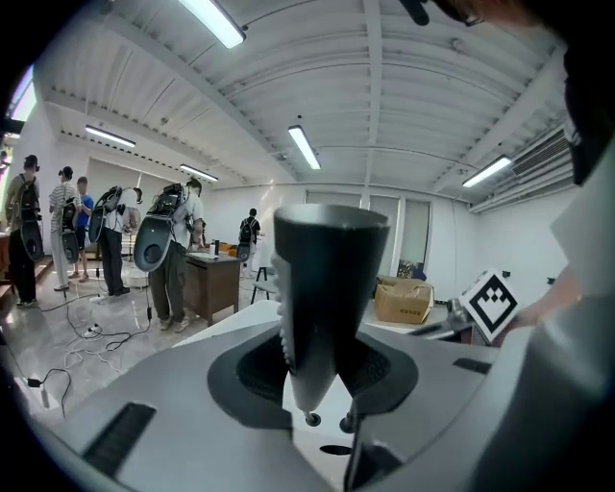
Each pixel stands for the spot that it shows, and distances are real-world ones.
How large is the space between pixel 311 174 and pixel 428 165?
9.310 ft

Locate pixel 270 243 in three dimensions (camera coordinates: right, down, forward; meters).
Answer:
(-1.210, -0.149, 4.316)

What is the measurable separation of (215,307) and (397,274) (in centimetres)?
393.8

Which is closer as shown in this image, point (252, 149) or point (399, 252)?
point (252, 149)

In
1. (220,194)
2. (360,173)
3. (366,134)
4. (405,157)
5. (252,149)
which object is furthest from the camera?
(220,194)

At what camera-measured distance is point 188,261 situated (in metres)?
1.300

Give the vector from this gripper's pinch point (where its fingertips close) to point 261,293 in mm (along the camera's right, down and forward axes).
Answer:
(-944, 818, 2552)

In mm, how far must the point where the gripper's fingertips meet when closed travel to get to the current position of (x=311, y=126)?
2769

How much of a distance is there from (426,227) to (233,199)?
619.8 cm

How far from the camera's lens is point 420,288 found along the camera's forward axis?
1.953 metres

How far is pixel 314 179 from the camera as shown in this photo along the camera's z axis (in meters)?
3.811

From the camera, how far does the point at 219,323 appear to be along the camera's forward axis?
656mm

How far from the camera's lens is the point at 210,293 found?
124.9 centimetres

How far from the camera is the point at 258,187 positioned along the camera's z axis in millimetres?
4510

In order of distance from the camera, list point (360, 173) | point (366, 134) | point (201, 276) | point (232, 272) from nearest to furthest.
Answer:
1. point (201, 276)
2. point (232, 272)
3. point (366, 134)
4. point (360, 173)

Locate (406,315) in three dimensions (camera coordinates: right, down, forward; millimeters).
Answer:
(1565, 1092, 1983)

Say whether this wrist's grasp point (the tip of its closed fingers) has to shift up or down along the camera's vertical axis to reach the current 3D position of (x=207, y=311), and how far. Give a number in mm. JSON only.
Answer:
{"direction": "down", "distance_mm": 591}

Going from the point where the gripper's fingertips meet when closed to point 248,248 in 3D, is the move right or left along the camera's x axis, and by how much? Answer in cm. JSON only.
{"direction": "left", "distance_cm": 151.1}

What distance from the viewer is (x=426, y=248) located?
3.274 meters

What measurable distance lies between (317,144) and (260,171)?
2111mm

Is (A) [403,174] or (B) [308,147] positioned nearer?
(B) [308,147]

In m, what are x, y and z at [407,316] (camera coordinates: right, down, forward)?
(1.583, 1.109, 1.978)

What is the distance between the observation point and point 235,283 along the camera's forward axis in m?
1.593

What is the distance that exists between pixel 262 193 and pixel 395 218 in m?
4.066

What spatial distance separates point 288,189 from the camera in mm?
4237

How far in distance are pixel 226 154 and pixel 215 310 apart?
139.48 inches

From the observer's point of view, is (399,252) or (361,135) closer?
(361,135)
